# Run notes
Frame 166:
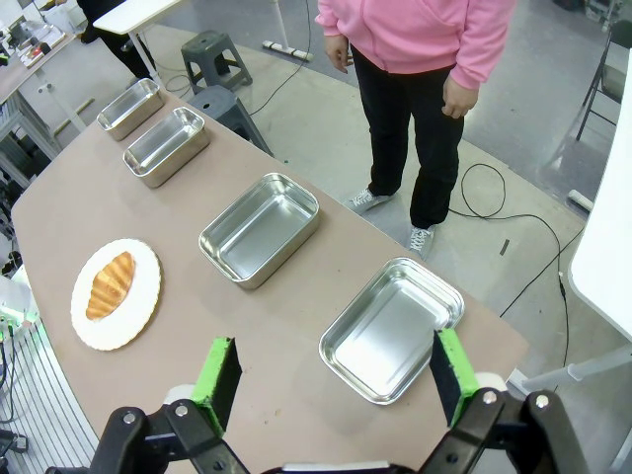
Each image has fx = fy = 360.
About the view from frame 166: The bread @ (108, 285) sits 57 cm from the camera.
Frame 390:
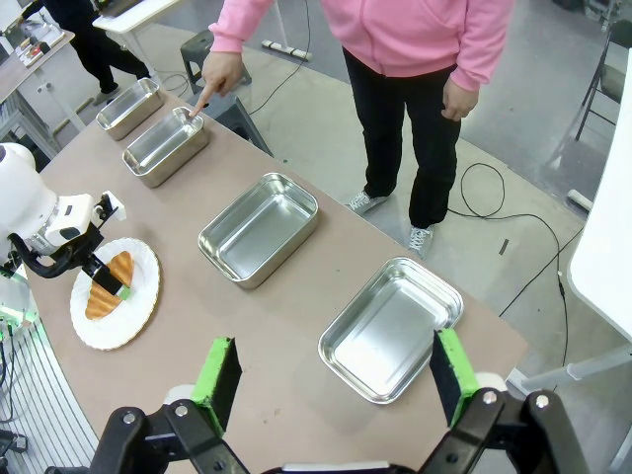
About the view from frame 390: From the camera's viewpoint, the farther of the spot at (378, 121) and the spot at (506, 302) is the spot at (506, 302).
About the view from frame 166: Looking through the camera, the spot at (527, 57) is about 207 cm away.
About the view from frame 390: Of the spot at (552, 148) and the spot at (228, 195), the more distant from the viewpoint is the spot at (552, 148).
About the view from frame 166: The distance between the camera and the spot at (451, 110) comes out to 81 cm.
